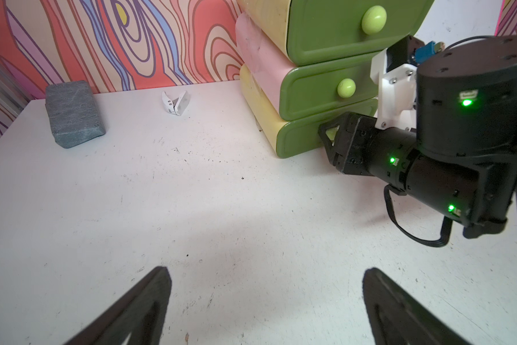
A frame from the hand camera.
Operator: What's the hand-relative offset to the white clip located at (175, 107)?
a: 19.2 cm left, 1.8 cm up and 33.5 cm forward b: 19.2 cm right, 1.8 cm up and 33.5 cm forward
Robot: a
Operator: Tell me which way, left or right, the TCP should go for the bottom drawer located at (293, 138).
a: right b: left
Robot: a
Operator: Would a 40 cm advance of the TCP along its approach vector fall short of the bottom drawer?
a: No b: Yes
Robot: a
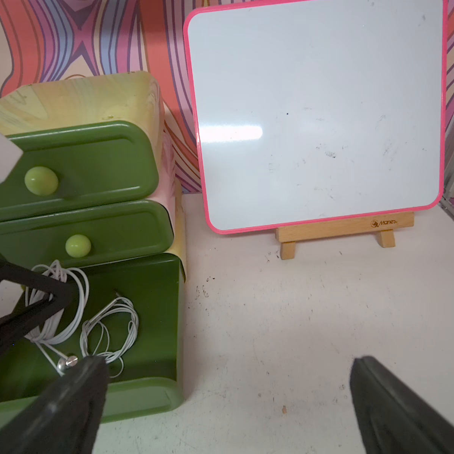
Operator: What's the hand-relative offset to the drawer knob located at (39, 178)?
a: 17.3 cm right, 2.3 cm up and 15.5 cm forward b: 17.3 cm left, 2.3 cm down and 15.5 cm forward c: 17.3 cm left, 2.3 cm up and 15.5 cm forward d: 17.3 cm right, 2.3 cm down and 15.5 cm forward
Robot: c
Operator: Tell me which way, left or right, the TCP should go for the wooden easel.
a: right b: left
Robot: a
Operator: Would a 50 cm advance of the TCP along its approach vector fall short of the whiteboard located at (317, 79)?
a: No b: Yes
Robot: a
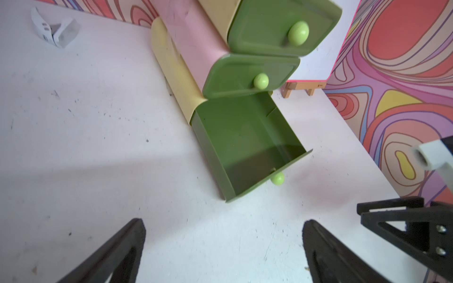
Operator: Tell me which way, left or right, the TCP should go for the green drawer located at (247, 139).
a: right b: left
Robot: a
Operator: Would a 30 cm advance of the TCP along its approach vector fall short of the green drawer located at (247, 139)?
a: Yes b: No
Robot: b
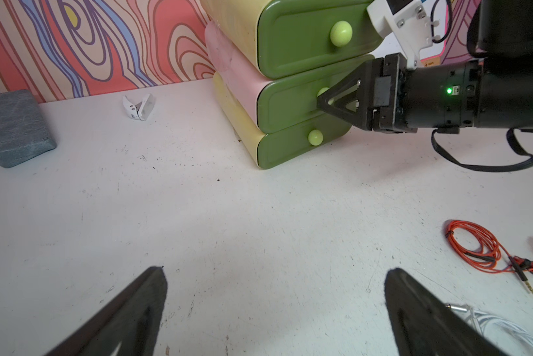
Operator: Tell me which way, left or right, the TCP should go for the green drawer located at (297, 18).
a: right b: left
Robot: a
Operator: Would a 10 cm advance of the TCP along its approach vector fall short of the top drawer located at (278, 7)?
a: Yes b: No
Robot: a
